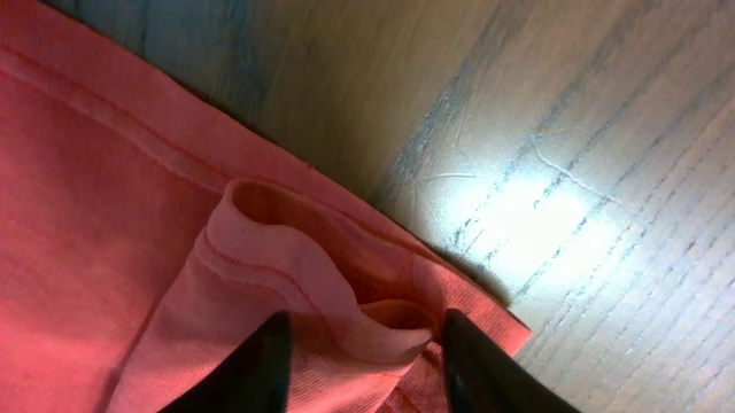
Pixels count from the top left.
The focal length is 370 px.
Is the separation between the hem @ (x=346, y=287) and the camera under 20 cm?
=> Yes.
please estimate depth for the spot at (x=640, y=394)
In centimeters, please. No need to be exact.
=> 13
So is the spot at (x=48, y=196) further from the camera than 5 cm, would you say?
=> Yes.
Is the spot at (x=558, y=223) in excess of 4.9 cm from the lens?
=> Yes.
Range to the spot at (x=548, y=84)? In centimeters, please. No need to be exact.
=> 8
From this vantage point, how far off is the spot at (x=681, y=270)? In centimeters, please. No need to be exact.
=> 11
